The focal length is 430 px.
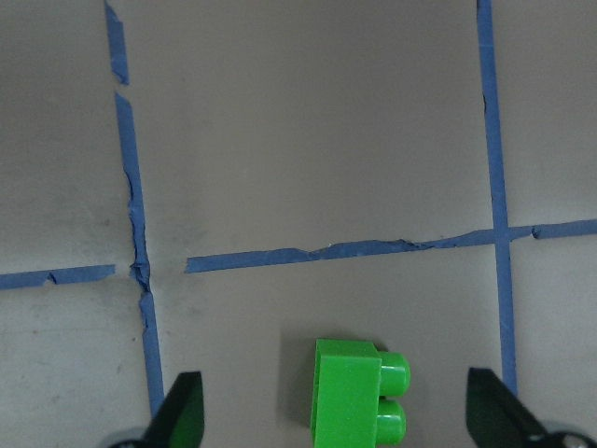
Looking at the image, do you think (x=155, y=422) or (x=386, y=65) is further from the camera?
(x=386, y=65)

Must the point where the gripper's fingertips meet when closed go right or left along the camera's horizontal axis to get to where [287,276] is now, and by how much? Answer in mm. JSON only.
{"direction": "left", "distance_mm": 22}

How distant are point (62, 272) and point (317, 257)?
0.550 ft

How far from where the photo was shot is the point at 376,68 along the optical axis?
28.2 cm

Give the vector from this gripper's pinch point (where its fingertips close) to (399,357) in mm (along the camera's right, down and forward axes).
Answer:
(51, 28, 121)

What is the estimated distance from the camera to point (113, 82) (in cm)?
27.6

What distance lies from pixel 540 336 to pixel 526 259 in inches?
2.17

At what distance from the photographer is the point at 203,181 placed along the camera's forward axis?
0.924 feet

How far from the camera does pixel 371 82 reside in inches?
11.12

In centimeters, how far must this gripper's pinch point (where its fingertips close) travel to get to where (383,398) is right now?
14.9

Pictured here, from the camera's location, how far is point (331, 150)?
0.284 m

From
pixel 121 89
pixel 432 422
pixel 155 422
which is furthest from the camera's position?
pixel 432 422

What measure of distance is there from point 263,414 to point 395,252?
0.142 meters

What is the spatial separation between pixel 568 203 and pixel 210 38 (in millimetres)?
263

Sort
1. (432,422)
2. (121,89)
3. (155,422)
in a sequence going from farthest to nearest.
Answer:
(432,422) > (121,89) > (155,422)

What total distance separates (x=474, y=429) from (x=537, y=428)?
1.28 inches

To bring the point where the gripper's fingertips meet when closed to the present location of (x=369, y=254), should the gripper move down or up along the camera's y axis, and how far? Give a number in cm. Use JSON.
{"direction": "up", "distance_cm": 3.8}

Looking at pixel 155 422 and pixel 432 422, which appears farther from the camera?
pixel 432 422

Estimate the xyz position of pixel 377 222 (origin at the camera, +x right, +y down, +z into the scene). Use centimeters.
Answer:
(4.9, 0.1, 28.8)

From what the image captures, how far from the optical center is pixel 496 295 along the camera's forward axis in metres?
0.295

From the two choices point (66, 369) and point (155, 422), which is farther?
point (66, 369)

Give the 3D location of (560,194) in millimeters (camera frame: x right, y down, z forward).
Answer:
(174, -18, 293)

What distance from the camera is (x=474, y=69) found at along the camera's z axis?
11.21 inches

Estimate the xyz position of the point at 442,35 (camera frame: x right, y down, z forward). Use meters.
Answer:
(0.091, -0.122, 0.282)

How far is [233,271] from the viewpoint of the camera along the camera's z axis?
28.6cm

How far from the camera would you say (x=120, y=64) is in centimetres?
27.5

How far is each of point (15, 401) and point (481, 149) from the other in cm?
35.4
